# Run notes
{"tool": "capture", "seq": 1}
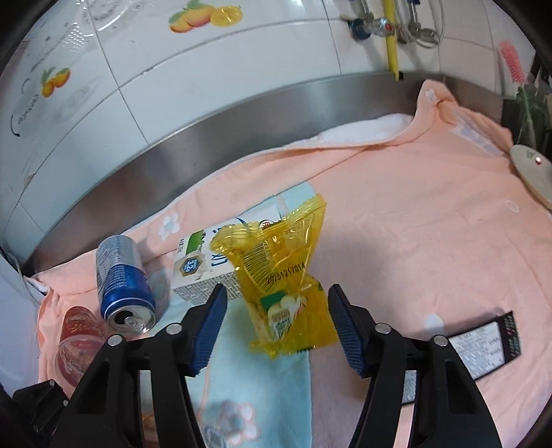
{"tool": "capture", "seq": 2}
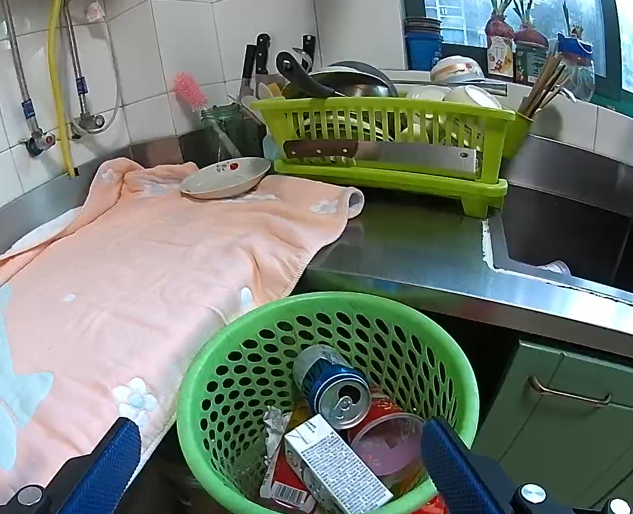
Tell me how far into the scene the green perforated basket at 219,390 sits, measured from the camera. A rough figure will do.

approximately 345 millimetres

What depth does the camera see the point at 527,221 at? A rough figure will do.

approximately 703 millimetres

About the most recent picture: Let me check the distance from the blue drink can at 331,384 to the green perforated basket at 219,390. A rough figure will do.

approximately 118 millimetres

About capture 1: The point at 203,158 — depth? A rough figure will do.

approximately 276 millimetres

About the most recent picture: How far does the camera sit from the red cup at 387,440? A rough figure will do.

approximately 331 millimetres

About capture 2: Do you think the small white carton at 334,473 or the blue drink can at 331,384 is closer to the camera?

the small white carton

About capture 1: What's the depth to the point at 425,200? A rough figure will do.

approximately 197 millimetres

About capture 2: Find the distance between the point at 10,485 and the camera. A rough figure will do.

approximately 158 millimetres

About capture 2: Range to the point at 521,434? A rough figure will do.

approximately 413 millimetres

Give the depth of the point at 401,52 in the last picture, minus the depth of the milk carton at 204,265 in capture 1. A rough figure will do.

552 millimetres

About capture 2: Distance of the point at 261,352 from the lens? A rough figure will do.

approximately 401 millimetres

